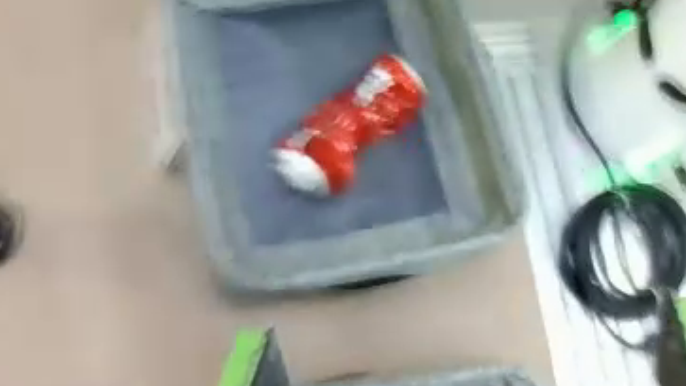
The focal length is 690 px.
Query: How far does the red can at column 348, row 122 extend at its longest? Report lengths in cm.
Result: 12.6 cm
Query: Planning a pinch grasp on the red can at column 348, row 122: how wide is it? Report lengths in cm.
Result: 4.7 cm
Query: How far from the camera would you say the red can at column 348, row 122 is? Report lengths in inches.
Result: 20.1 in
